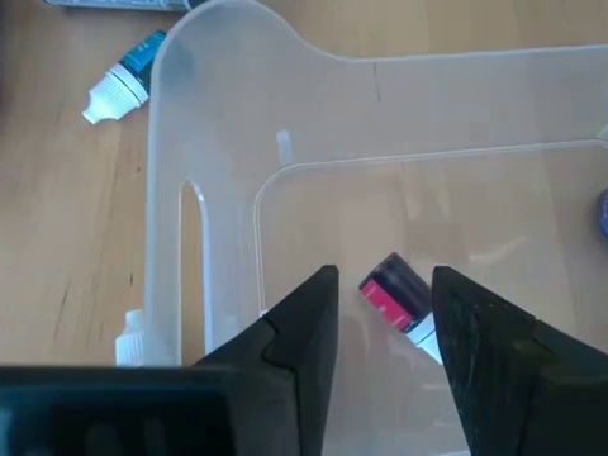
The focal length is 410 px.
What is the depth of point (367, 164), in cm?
17.8
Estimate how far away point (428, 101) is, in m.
0.19
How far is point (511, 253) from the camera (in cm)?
16.9
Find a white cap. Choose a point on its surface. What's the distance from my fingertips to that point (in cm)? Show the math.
Where the fingertips would meet: at (386, 298), depth ≈ 10.9 cm
White cap: at (117, 95), depth ≈ 16.6 cm
Forward = object depth − fingertip depth = 16.6 − 10.9 = 5.7 cm
Right of the fingertips ≈ -10.4 cm
Down from the fingertips ≈ -7.2 cm
Total distance = √(forward² + right² + down²) = √(5.7² + (-10.4)² + (-7.2)²) = 13.9 cm
